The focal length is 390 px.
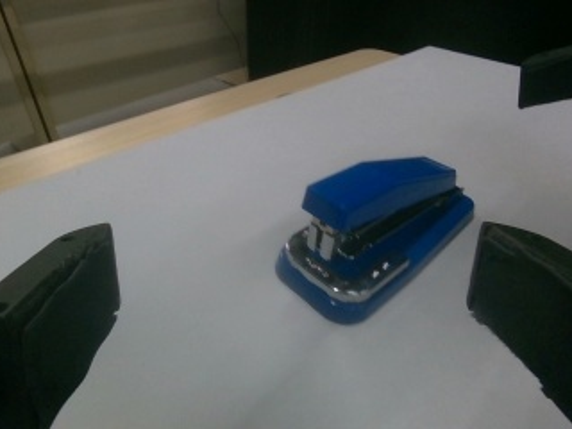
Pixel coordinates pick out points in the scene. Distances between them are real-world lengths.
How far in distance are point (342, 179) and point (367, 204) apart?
17 millimetres

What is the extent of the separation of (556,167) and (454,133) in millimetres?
80

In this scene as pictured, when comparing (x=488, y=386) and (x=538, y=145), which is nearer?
(x=488, y=386)

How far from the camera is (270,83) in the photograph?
1.656ft

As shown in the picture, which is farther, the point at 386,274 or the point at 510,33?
the point at 510,33

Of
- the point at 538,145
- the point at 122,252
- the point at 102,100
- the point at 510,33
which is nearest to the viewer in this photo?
the point at 122,252

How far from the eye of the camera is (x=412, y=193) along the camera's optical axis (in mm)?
207

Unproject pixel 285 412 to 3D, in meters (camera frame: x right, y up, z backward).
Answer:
(-0.001, -0.079, -0.155)

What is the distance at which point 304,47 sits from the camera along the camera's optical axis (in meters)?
1.186

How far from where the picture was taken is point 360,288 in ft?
0.617

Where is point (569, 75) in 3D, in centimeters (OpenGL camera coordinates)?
(12.4, 6.1, -18.1)

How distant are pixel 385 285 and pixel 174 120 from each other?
304 mm

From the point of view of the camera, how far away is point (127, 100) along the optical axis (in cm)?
143.1

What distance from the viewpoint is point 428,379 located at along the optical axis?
17.0 cm

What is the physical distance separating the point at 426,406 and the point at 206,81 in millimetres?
1679

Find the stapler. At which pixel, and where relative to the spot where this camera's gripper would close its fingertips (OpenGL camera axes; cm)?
(378, 235), offset (4.7, -0.3, -9.1)

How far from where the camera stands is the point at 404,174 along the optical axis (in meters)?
0.206

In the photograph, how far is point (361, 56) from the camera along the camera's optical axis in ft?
1.965
